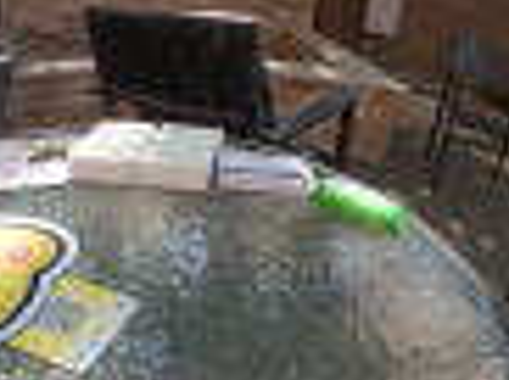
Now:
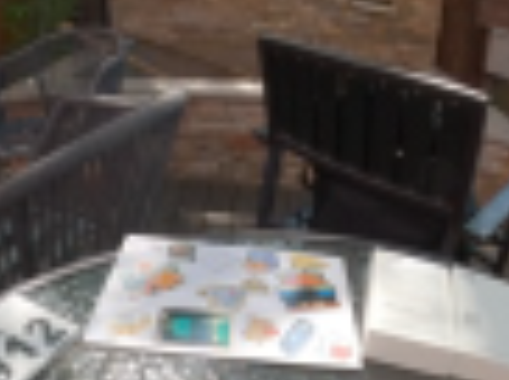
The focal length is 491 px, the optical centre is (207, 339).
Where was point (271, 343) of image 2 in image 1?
[10, 180]
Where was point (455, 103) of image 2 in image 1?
[228, 30]
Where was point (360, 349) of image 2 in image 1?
[67, 173]
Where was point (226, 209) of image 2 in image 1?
hidden
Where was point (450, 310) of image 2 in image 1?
[141, 142]
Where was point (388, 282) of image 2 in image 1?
[99, 136]
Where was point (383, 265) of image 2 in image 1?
[102, 128]
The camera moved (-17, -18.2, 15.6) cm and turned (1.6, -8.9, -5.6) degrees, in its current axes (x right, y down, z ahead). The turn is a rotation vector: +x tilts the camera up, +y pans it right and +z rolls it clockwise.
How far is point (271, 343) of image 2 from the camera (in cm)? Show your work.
Match in image 1: (10, 180)
Lens distortion: too large to triangulate
Estimated depth ≈ 37.0 cm
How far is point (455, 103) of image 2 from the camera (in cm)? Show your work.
Match in image 1: (228, 30)
Lens distortion: too large to triangulate
Estimated depth ≈ 63.0 cm
